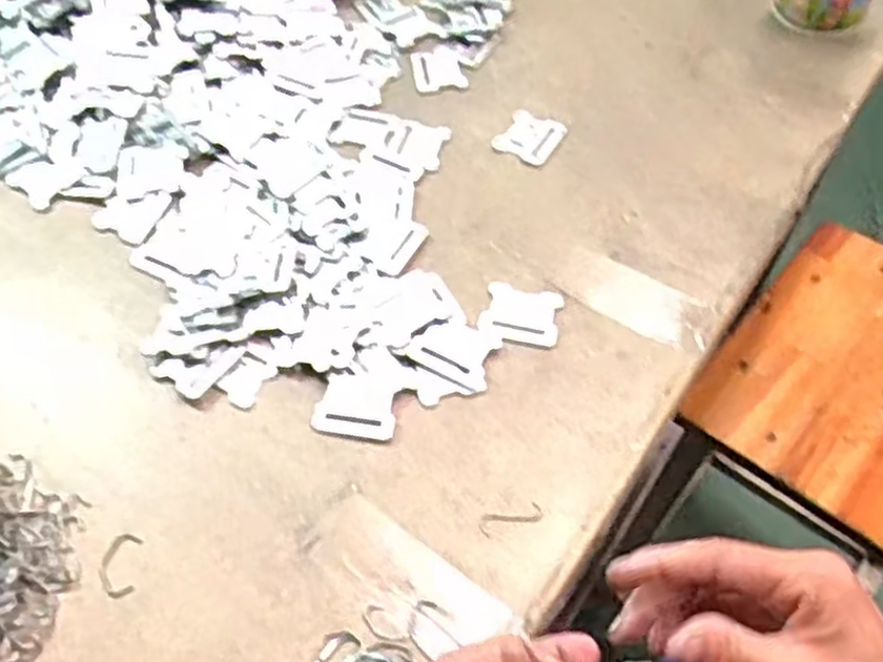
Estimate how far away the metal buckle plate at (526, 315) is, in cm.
54.5
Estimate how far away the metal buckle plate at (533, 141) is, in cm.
64.8
